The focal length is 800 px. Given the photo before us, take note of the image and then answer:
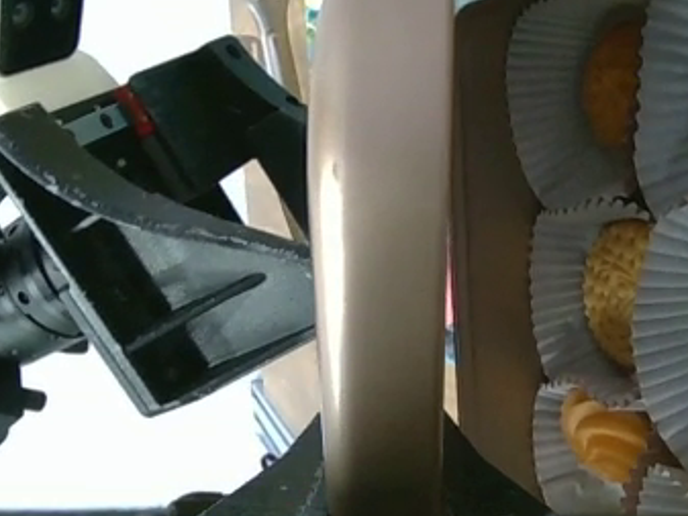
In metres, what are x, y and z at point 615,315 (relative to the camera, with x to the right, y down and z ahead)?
(0.081, 0.017, 0.232)

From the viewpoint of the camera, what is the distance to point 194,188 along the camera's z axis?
274 millimetres

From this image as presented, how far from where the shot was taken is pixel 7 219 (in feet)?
1.069

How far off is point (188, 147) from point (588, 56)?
5.33 inches

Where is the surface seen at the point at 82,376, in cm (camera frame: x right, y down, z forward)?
(-30.0, 13.7, 93.4)

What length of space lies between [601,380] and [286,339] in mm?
95

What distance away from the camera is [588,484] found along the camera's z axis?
0.825ft

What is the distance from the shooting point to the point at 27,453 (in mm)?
933

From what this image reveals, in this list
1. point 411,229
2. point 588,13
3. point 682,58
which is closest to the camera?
point 411,229

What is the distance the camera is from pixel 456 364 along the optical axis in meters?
0.251

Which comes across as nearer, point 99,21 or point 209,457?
point 99,21

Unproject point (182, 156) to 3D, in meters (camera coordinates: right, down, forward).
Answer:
(-0.054, -0.034, 0.273)

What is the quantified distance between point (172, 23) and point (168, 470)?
527mm

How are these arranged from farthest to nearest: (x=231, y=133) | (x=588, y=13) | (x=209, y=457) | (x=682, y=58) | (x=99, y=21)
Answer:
(x=209, y=457) → (x=99, y=21) → (x=231, y=133) → (x=588, y=13) → (x=682, y=58)

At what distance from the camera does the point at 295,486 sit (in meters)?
0.098

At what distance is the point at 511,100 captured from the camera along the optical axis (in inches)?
9.58

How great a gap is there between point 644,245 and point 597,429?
5.5cm

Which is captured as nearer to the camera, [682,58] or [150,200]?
[682,58]

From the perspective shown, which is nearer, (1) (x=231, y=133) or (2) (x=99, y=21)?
(1) (x=231, y=133)

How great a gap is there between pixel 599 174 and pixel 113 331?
0.492 ft

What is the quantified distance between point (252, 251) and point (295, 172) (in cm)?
7.0

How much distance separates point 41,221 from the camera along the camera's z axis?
232 millimetres

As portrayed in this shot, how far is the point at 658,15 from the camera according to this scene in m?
0.186
